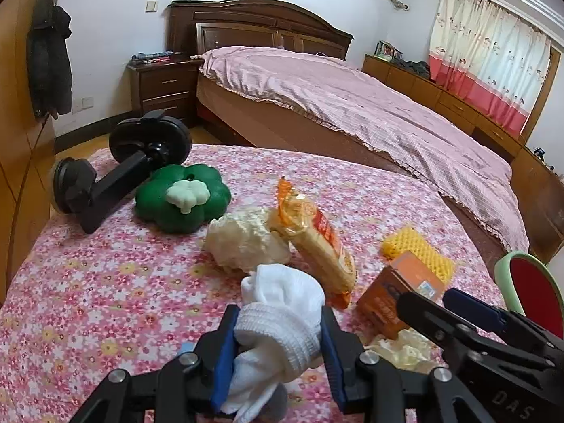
Question: Identify whichever of the cracker packet and the white sock lies farther from the camera.
Answer: cracker packet

Question: What's the 3D distance the white sock at pixel (281, 328) to the floral worktop at pixel (103, 305), in cm?
Answer: 15

Question: Can you tell how far the floral worktop is from the camera, in cm?
Answer: 15

Question: Let me know the length of the cracker packet. Answer in cm.
Answer: 9

